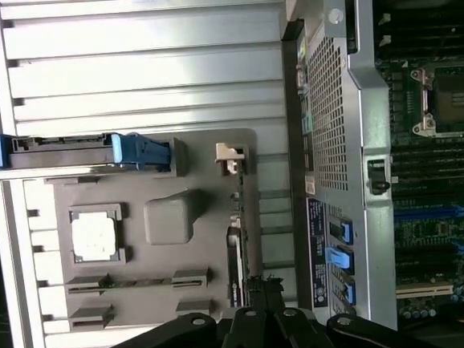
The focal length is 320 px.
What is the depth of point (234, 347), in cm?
8.4
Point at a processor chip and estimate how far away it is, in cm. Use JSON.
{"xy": [461, 95], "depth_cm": 32.2}
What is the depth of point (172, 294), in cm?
34.4
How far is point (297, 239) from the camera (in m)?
0.337
